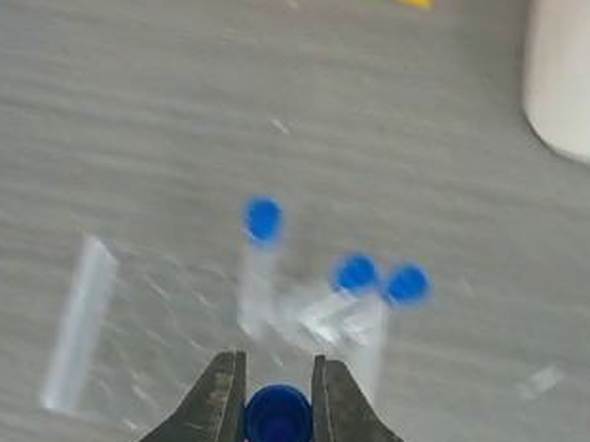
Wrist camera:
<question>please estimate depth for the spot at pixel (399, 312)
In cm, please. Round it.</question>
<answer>35 cm</answer>
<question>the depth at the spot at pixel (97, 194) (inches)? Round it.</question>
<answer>14 in</answer>
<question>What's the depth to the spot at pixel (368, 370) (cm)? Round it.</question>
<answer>34 cm</answer>
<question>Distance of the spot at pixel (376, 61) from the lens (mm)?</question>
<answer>393 mm</answer>
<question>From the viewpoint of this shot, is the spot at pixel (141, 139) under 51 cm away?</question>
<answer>yes</answer>
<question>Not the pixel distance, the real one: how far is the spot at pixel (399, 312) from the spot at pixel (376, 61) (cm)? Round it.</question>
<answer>13 cm</answer>
